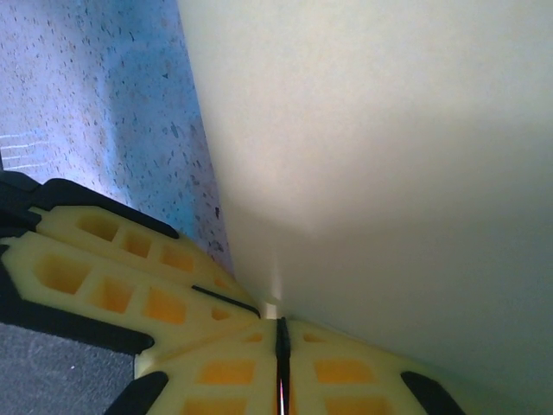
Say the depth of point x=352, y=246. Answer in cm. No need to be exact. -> Somewhere near 7 cm.
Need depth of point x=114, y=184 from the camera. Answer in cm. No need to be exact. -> About 15 cm from the camera.
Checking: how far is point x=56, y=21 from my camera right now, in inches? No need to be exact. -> Estimated at 6 in.
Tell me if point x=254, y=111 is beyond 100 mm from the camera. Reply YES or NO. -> NO
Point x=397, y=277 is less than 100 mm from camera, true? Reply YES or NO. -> YES
